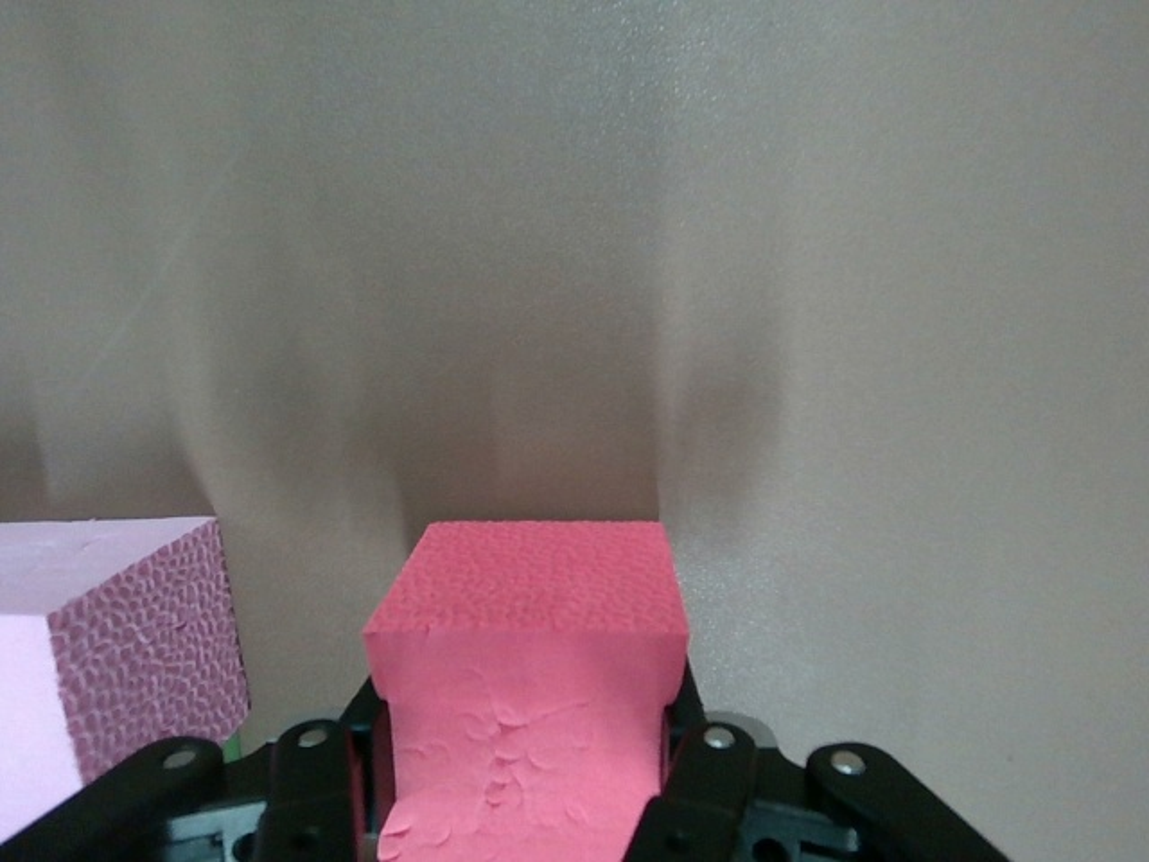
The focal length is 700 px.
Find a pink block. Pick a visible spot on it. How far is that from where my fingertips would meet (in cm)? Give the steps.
Where the fingertips would meet: pixel (536, 701), depth ≈ 16.4 cm
Pink block: pixel (525, 638), depth ≈ 12.6 cm
Ahead = object depth - fingertip depth = 12.6 - 16.4 = -3.8 cm
Right of the fingertips ≈ 0.0 cm
Down from the fingertips ≈ -2.6 cm
Distance = √(ahead² + right² + down²) = √((-3.8)² + 0.0² + (-2.6)²) = 4.6 cm
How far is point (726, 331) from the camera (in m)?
0.172
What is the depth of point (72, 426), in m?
0.185
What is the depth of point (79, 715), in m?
0.139
